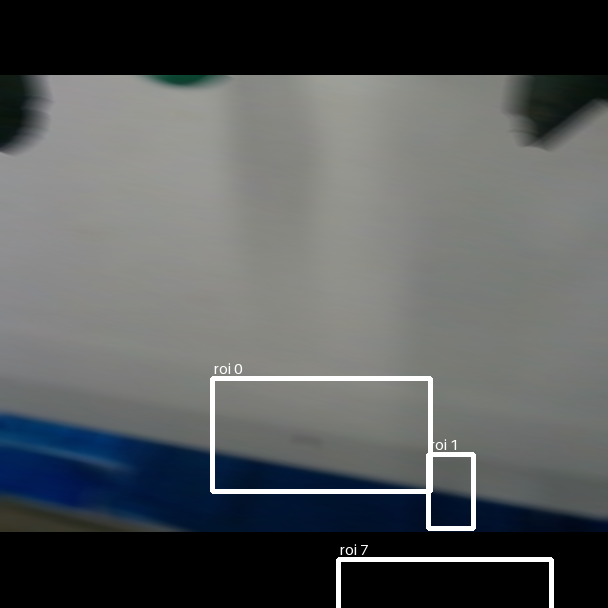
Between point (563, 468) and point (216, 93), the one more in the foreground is point (216, 93).
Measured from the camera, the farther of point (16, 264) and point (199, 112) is point (16, 264).
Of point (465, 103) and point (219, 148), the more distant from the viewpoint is point (219, 148).
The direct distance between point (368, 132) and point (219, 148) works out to 6.4cm.
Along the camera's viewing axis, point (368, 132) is 22.6cm out.
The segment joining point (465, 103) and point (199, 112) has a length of 10.6cm.
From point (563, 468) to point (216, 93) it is 25.6cm.
